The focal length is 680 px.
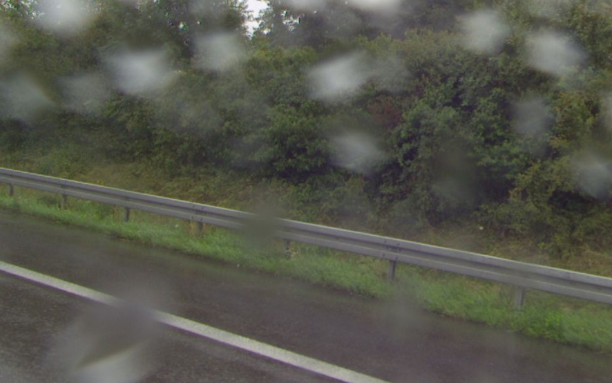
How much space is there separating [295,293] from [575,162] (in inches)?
210

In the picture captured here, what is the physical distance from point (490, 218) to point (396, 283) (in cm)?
395

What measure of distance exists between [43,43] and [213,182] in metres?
8.61

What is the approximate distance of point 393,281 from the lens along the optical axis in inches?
386

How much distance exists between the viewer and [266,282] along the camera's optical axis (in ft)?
35.1

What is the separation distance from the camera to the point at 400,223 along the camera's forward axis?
44.4 feet

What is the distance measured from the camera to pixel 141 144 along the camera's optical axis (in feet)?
64.3

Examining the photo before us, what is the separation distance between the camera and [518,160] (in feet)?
39.7

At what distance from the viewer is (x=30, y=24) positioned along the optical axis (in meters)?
24.5

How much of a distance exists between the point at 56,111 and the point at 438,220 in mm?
13338

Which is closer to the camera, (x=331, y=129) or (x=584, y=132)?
(x=584, y=132)

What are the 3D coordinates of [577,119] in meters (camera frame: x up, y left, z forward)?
(1.21, -4.78, 11.55)

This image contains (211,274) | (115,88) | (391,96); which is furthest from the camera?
(115,88)

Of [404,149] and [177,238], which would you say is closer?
[177,238]

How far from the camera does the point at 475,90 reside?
43.6ft

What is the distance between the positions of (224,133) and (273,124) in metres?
1.13

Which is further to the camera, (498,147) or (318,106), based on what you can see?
(318,106)

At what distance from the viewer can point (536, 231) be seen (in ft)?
40.6

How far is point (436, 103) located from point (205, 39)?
823cm

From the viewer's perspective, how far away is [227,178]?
55.6ft

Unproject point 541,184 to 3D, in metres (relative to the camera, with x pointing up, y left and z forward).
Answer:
(0.12, -4.27, 11.94)

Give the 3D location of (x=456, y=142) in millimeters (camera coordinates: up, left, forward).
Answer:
(910, -2927, 12961)

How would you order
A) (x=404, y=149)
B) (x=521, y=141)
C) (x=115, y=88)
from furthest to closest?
(x=115, y=88), (x=404, y=149), (x=521, y=141)
